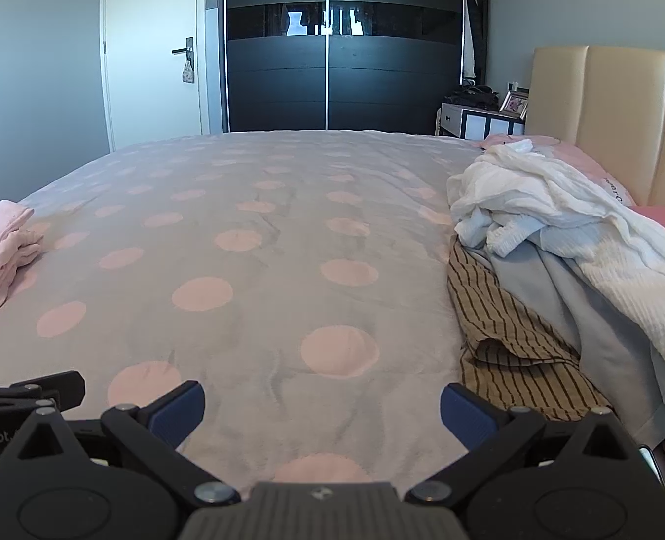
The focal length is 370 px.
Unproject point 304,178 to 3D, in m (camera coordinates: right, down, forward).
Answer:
(-0.064, -0.215, 0.848)

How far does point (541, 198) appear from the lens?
37.3 centimetres

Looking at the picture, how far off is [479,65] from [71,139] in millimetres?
2787

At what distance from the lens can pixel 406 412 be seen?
272 millimetres

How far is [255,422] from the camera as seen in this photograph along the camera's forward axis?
0.849 feet

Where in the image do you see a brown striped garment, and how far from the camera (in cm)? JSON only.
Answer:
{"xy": [508, 350], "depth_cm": 30.2}

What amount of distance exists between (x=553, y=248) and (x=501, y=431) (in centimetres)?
38.3

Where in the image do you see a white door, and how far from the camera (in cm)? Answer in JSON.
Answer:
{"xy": [153, 54], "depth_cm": 206.6}

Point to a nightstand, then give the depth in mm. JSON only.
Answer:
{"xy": [479, 118], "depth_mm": 1617}

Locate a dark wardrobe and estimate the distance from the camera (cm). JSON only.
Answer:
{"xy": [341, 49], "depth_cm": 212.5}

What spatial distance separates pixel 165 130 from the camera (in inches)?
92.53

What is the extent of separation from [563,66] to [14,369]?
181.0 centimetres

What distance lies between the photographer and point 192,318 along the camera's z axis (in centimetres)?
36.9

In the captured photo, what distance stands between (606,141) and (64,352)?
4.838ft

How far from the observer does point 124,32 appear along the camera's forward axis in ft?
6.423

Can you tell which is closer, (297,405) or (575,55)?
(297,405)

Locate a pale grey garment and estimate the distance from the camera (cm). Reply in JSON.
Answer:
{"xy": [572, 310], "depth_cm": 31.0}

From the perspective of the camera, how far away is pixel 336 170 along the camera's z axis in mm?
912

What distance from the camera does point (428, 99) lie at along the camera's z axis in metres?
2.234

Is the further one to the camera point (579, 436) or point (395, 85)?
point (395, 85)

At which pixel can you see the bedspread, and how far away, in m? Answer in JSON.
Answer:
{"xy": [257, 241], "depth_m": 0.538}

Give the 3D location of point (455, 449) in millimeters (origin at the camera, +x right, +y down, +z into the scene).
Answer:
(91, 129, 238)

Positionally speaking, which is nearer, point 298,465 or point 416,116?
point 298,465
